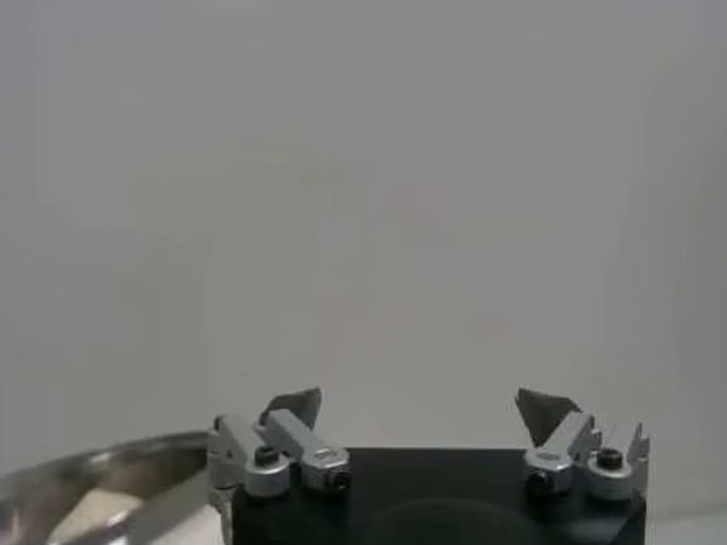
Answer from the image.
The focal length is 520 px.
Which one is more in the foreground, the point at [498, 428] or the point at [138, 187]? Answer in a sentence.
Between the point at [498, 428] and the point at [138, 187], the one closer to the camera is the point at [498, 428].
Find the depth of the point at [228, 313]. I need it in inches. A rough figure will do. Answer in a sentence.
In camera coordinates, the point at [228, 313] has a depth of 25 inches.
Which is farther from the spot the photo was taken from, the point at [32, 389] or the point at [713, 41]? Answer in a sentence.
Comparing the point at [32, 389] with the point at [713, 41], the object at greater depth is the point at [32, 389].
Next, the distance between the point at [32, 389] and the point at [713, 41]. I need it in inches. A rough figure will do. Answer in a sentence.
The vector from the point at [32, 389] to the point at [713, 41] has a length of 36 inches.
